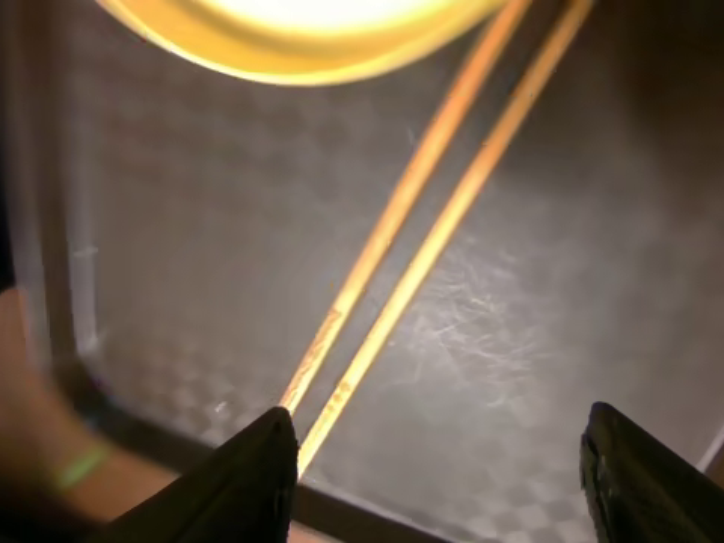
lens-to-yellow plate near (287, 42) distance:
5.9 in
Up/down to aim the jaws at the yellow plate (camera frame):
up
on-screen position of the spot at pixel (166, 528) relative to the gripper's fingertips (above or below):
below
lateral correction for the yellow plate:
left
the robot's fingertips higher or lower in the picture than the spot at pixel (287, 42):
lower
